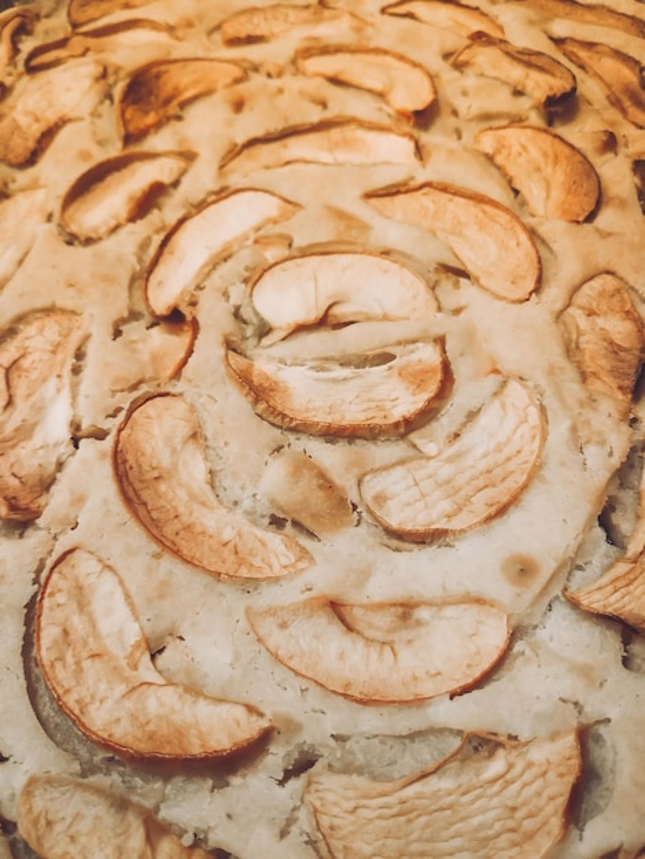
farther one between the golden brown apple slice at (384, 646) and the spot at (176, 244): the spot at (176, 244)
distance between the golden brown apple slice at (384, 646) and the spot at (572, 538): 6.0 cm
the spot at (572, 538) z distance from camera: 33.8 cm
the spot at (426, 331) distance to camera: 37.2 cm
